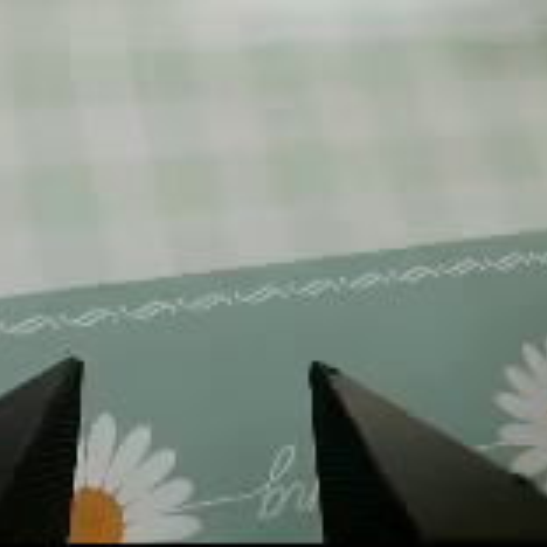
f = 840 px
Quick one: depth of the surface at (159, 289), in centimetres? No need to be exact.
about 49 centimetres

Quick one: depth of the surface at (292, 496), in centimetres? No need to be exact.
about 47 centimetres

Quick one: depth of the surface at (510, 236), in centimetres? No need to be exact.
about 57 centimetres

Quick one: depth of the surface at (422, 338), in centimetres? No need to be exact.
about 53 centimetres

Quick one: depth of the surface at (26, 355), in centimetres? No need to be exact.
about 45 centimetres

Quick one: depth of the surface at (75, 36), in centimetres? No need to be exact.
about 53 centimetres

